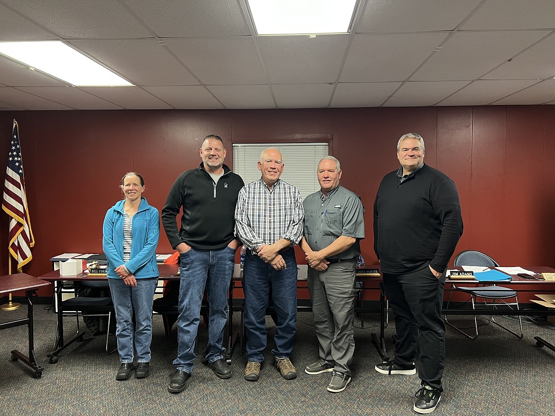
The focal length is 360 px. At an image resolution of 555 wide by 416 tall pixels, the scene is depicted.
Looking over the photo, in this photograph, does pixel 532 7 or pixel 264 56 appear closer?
pixel 532 7

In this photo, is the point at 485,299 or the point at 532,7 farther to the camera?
the point at 485,299

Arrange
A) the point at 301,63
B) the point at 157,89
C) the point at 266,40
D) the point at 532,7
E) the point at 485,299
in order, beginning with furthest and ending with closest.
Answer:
the point at 485,299 → the point at 157,89 → the point at 301,63 → the point at 266,40 → the point at 532,7

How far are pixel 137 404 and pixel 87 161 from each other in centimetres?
384

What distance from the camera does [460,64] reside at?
10.9 ft

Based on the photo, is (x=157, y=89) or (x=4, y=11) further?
(x=157, y=89)

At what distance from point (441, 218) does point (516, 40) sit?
158 centimetres

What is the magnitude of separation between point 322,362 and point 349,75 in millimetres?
2763

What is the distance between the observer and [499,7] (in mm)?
2303

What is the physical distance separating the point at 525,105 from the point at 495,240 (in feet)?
6.28

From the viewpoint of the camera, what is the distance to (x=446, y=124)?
5074 millimetres

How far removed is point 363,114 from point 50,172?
15.3ft

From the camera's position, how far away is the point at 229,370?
308 centimetres

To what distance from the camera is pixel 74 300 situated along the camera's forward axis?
12.0 feet

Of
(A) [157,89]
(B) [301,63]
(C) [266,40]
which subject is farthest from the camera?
(A) [157,89]

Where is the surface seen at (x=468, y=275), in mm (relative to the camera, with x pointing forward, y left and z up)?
(3402, -1801, -634)

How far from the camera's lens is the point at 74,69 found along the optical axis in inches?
139

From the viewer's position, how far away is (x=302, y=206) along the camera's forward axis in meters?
3.16

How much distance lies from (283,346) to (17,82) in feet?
12.8

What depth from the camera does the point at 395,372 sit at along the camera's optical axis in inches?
123

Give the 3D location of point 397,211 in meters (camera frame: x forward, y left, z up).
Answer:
(2.73, -0.91, -0.03)

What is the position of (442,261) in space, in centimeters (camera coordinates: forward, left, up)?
(250, -114, -37)

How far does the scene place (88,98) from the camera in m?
4.57
